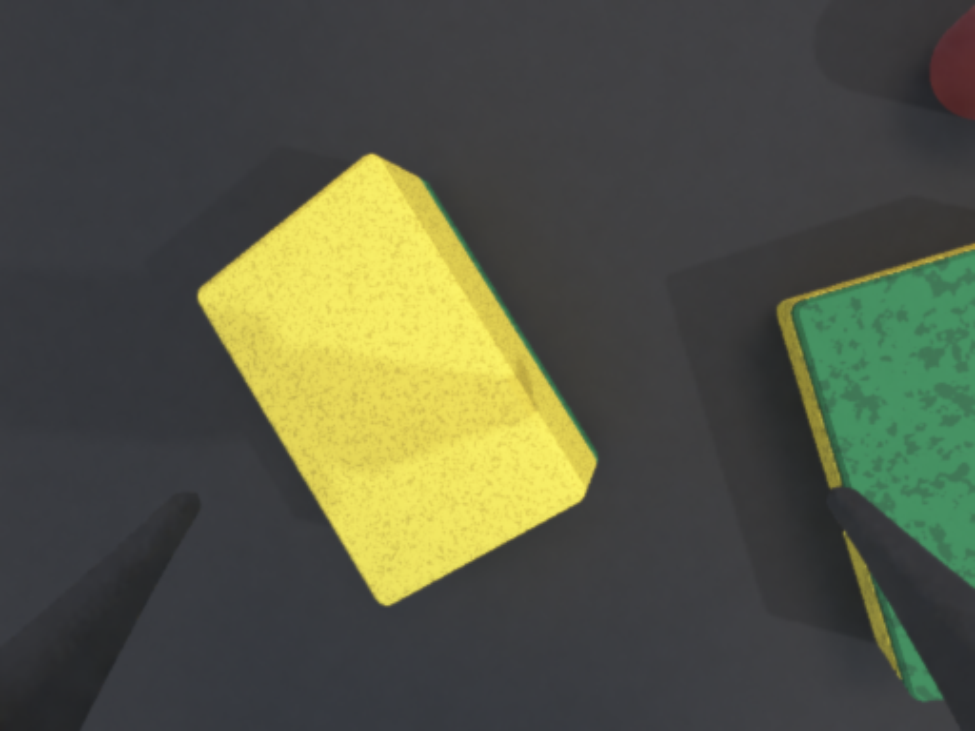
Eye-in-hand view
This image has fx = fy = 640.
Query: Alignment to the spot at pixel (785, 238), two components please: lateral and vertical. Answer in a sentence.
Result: In the wrist camera view, aligning the jaws with the spot at pixel (785, 238) takes a move of 74 millimeters right and 22 millimeters up.
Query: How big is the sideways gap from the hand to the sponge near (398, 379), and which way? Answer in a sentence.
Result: The left/right displacement of the sponge near (398, 379) relative to the tool tip is 27 millimeters left.
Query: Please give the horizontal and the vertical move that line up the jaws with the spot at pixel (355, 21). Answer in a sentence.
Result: The lateral and vertical move bringing the gripper in line with the spot at pixel (355, 21) is 47 millimeters left and 75 millimeters up.
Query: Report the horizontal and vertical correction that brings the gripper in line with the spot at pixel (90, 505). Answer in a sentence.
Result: Centering the claw on the spot at pixel (90, 505) means moving it 156 millimeters left and 87 millimeters down.
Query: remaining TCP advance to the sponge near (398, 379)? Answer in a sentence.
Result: The approach depth from the fingertips to the sponge near (398, 379) is about 58 millimeters.
